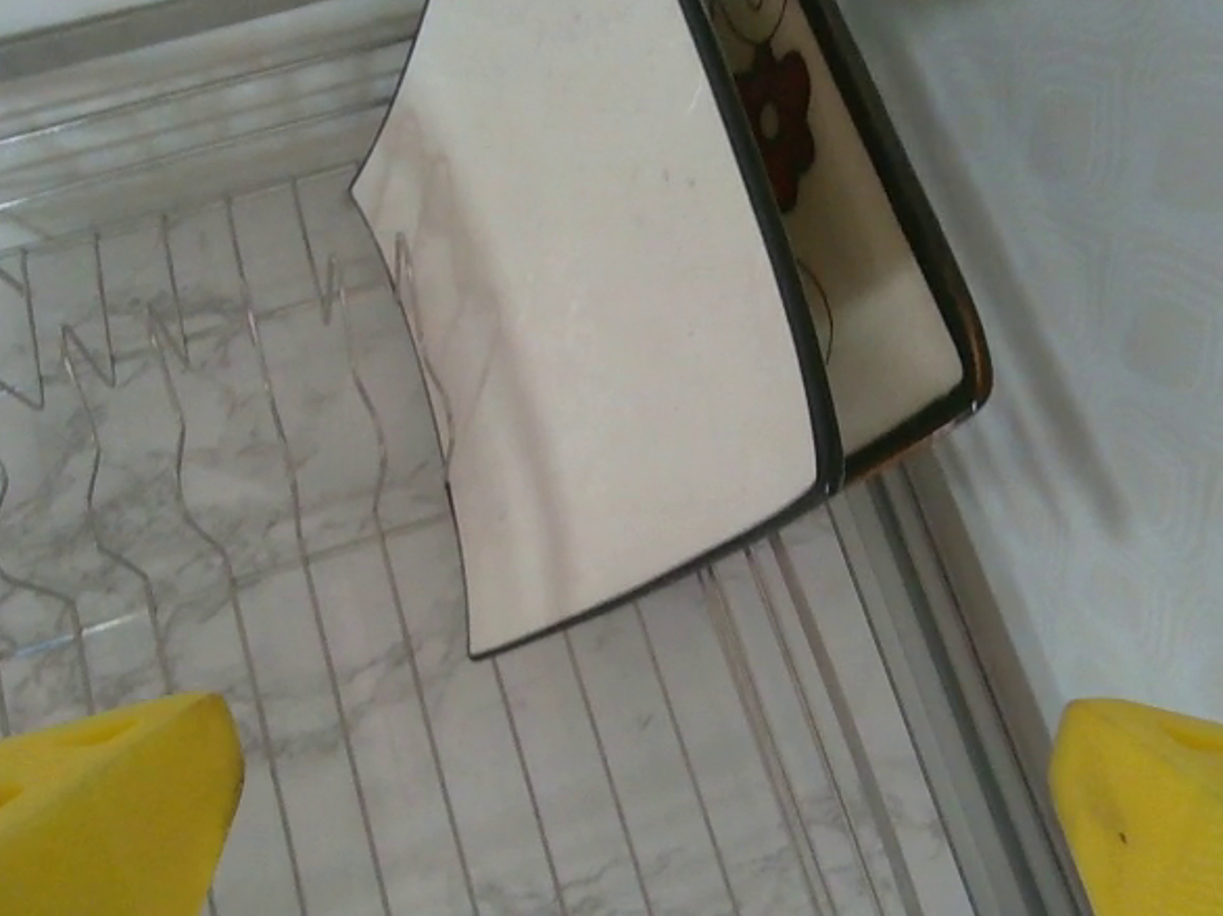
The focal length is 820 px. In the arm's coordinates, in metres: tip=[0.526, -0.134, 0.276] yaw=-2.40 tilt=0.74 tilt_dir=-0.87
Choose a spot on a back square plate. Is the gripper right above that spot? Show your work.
Back square plate: pixel (781, 107)
Going straight down, the gripper lands at: (627, 701)
Gap right in the image ≈ 0.033 m
Gap up in the image ≈ 0.130 m
Image right, in the arm's axes = (cos(yaw), sin(yaw)) = (cos(-2.40), sin(-2.40)) = (-0.737, -0.675)
Image up, in the arm's axes = (-sin(yaw), cos(yaw)) = (0.675, -0.737)
Move = gap right * image right + gap up * image up = 0.033 * (-0.737, -0.675) + 0.130 * (0.675, -0.737) = (0.063, -0.118) m
Target = tip + move = (0.526, -0.134) + (0.063, -0.118) = (0.589, -0.252) m
Distance to move = sqrt(0.063^2 + (-0.118)^2) = 0.134 m
Lined up (within 0.02 m)? 0.134 >= 0.02, so no
